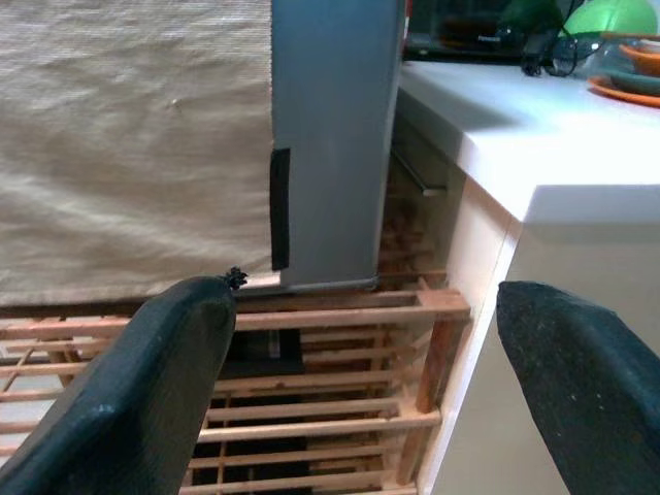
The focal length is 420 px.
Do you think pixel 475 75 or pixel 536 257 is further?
pixel 475 75

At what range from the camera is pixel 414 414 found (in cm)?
54.3

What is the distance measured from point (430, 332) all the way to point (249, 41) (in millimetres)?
370

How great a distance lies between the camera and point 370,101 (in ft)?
1.083

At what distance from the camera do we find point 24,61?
10.88 inches

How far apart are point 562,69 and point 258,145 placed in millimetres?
836

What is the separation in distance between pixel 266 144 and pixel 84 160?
13.6 centimetres

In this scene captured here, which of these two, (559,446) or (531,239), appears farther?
(531,239)

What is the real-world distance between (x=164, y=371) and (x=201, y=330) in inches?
0.61

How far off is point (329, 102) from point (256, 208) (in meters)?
0.105

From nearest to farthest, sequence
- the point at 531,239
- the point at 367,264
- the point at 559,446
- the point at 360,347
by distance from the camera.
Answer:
the point at 559,446, the point at 531,239, the point at 367,264, the point at 360,347

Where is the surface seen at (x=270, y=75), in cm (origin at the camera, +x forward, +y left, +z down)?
(30.0, 4.5, -12.2)

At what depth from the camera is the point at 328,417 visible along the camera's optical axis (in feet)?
1.845

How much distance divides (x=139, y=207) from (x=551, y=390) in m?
0.331

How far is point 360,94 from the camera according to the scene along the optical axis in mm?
325

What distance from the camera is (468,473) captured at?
58.8 cm

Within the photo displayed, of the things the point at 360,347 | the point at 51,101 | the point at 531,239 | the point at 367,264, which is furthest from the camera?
the point at 360,347

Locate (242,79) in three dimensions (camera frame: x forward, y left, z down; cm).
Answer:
(29.8, 6.4, -11.8)

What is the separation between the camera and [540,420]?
3.27 inches

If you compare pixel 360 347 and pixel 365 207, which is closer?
pixel 365 207

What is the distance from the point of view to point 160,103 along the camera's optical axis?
0.977ft

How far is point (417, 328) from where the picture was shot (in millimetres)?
552

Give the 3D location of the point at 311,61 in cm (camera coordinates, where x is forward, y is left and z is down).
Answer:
(30.3, 1.6, -13.4)
